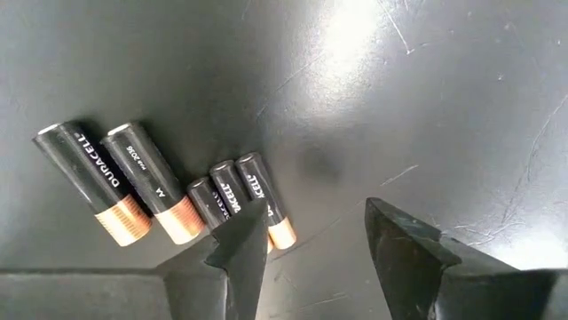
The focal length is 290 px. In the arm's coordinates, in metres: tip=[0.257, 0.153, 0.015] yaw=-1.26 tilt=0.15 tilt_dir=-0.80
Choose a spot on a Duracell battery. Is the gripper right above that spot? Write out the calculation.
Duracell battery: at (66, 146)
Spot straight below the gripper: (304, 189)
Offset right in the picture: about -0.087 m
Offset up in the picture: about 0.026 m
Picture right, in the arm's axes = (cos(yaw), sin(yaw)) = (cos(-1.26), sin(-1.26)) = (0.306, -0.952)
Picture up, in the arm's axes = (-sin(yaw), cos(yaw)) = (0.952, 0.306)
Move = offset right * picture right + offset up * picture up = -0.087 * (0.306, -0.952) + 0.026 * (0.952, 0.306) = (-0.002, 0.091) m
New position = tip + move = (0.257, 0.153) + (-0.002, 0.091) = (0.255, 0.244) m
Distance to move = sqrt((-0.002)^2 + 0.091^2) = 0.091 m
Lined up (within 0.02 m)? 0.091 >= 0.02, so no
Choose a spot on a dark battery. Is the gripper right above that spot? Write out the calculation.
Dark battery: at (251, 167)
Spot straight below the gripper: (304, 189)
Offset right in the picture: about -0.023 m
Offset up in the picture: about 0.014 m
Picture right, in the arm's axes = (cos(yaw), sin(yaw)) = (cos(-1.26), sin(-1.26)) = (0.306, -0.952)
Picture up, in the arm's axes = (-sin(yaw), cos(yaw)) = (0.952, 0.306)
Move = offset right * picture right + offset up * picture up = -0.023 * (0.306, -0.952) + 0.014 * (0.952, 0.306) = (0.006, 0.026) m
New position = tip + move = (0.257, 0.153) + (0.006, 0.026) = (0.263, 0.179) m
Distance to move = sqrt(0.006^2 + 0.026^2) = 0.027 m
Lined up (within 0.02 m)? 0.027 >= 0.02, so no
